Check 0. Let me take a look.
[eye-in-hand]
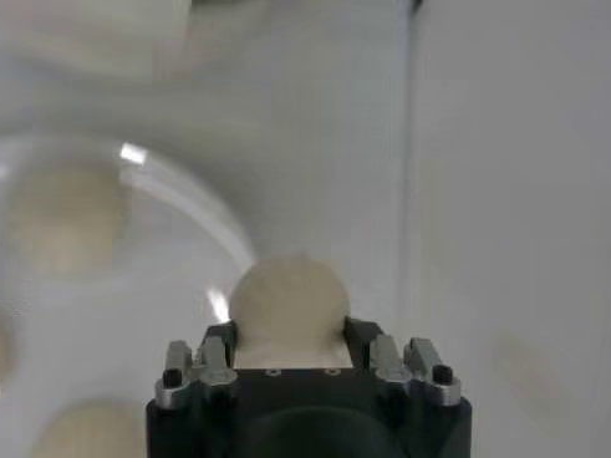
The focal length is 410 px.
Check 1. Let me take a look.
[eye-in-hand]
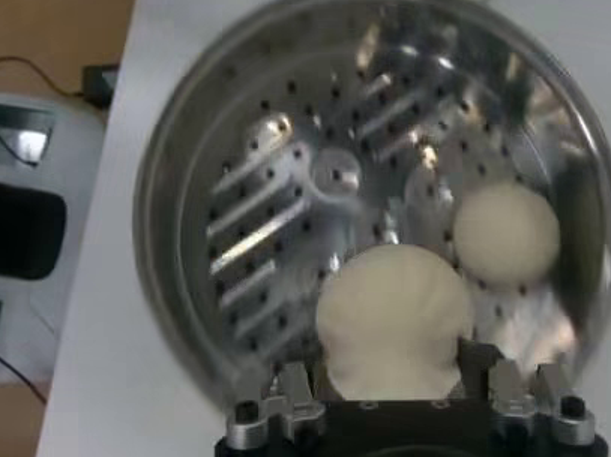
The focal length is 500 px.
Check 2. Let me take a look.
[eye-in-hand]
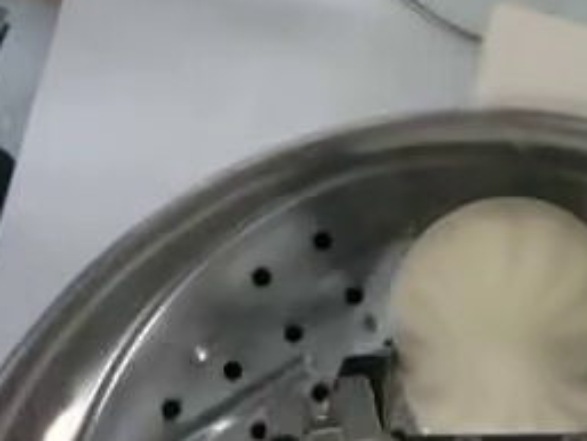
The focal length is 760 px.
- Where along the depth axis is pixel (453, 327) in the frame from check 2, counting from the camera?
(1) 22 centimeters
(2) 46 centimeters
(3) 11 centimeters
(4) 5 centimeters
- (1)
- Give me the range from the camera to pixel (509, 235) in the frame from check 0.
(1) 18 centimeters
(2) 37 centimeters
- (2)
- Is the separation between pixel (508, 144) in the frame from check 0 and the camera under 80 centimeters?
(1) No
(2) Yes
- (2)
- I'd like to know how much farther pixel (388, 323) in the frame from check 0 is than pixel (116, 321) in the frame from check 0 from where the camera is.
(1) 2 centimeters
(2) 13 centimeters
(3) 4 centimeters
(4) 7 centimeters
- (2)
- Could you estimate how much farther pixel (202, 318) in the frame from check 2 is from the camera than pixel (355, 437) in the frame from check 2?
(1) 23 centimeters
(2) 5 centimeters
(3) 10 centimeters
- (3)
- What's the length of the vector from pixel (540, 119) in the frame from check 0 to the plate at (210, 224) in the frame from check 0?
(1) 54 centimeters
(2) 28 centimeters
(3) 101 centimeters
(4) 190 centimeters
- (2)
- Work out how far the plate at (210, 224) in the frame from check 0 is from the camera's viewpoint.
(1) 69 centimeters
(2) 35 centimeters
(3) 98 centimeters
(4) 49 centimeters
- (2)
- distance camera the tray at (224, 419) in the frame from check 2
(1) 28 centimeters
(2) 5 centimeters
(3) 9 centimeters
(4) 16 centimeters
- (1)
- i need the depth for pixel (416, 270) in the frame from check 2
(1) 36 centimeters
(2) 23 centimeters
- (2)
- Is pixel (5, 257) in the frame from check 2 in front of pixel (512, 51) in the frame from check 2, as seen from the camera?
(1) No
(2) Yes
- (1)
